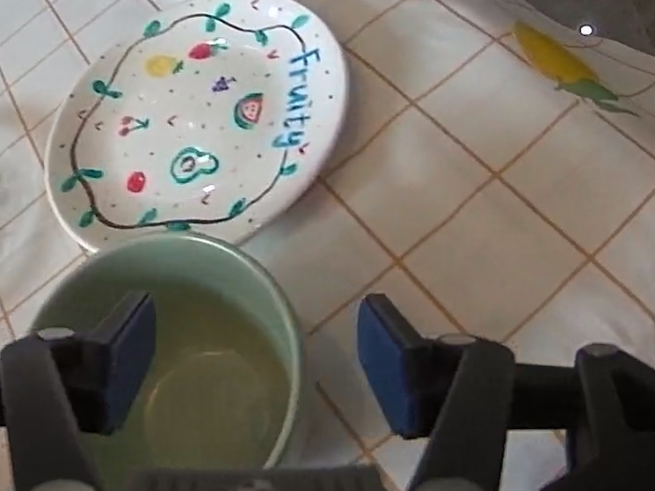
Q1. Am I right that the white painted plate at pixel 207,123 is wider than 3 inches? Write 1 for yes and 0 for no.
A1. 1

